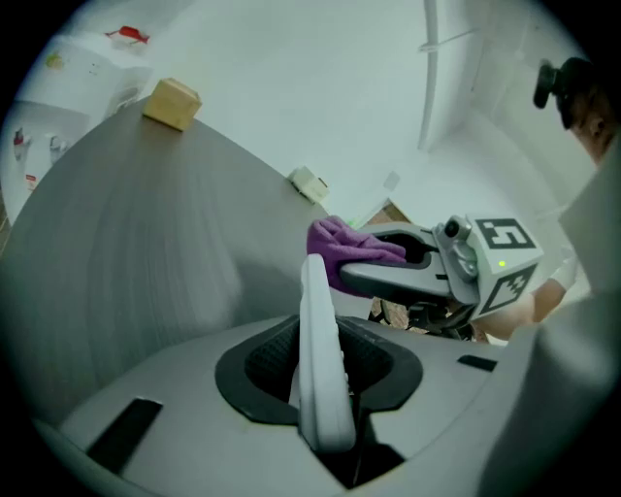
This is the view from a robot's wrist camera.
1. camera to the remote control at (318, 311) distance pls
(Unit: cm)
9.6 centimeters
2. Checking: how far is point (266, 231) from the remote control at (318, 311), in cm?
19.3 centimeters
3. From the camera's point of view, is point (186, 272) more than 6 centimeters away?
yes
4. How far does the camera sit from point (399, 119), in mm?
830 millimeters
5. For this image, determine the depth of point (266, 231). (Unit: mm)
253 millimeters
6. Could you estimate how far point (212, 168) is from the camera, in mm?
241 millimeters
